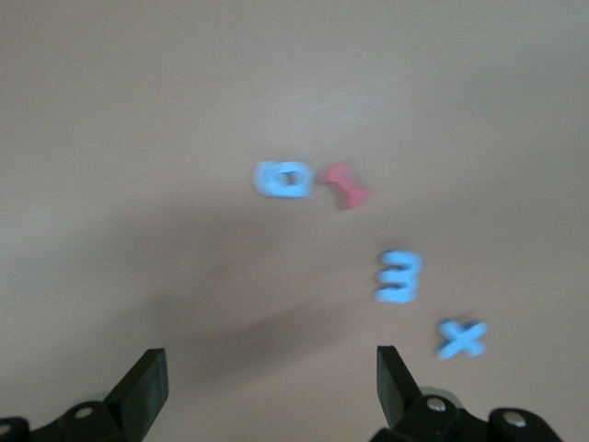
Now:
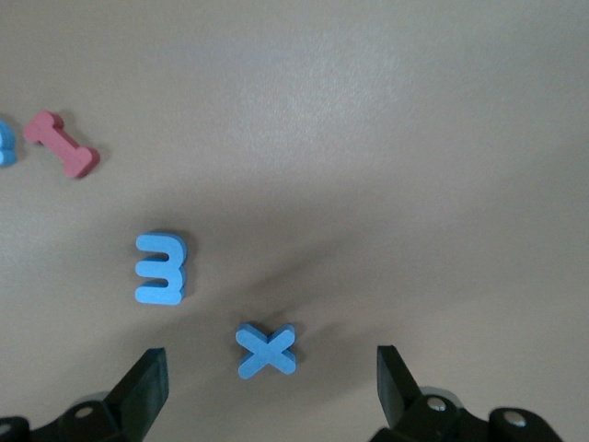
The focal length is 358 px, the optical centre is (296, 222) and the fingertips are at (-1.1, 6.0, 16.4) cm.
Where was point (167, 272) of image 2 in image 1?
[406, 278]
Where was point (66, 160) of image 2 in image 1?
[343, 196]
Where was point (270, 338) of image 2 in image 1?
[465, 330]
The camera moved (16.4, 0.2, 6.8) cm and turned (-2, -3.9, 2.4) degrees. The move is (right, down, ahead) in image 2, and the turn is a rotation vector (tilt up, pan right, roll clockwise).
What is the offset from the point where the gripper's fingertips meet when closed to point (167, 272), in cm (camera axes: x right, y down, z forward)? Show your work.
Match in image 1: (406, 278)
Lens distortion: small
Without the rotation = (406, 278) rotated by (2, 3.9, -2.4) degrees = (435, 261)
Parallax in x = 435 - 167 = 268 px
Pixels from centre = 435 - 296 = 139 px
Depth = (focal length · move right - pixels from centre · move ahead) / parallax = (358 · 16.4 - 139 · 6.8) / 268 = (5871.2 - 945.2) / 268 = 4926 / 268 = 18.4 cm
Right of the camera = (x - centre x) · depth / focal length = (167 - 296) · 18.4 / 358 = -6.6 cm
Down from the camera = (y - centre y) · depth / focal length = (272 - 222) · 18.4 / 358 = 2.6 cm
Offset = (right, down, depth) - fingertips = (-6.6, 2.6, 18.4) - (-1.1, 6.0, 16.4) = (-5.5, -3.4, 2.0) cm
Would closing now pinch that exact spot? no
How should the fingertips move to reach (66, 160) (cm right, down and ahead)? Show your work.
Match in image 1: (343, 196)
Lens distortion: small
Without the rotation = (343, 196) rotated by (2, 3.9, -2.4) degrees = (367, 181)
Parallax in x = 367 - 66 = 301 px
Pixels from centre = 367 - 296 = 71 px
Depth = (focal length · move right - pixels from centre · move ahead) / parallax = (358 · 16.4 - 71 · 6.8) / 301 = (5871.2 - 482.8) / 301 = 5388.4 / 301 = 17.9 cm
Right of the camera ≈ -11.7 cm
Down from the camera ≈ -3.1 cm
Offset = (right, down, depth) - fingertips = (-11.7, -3.1, 17.9) - (-1.1, 6.0, 16.4) = (-10.6, -9.1, 1.5) cm
Would closing now pinch that exact spot? no
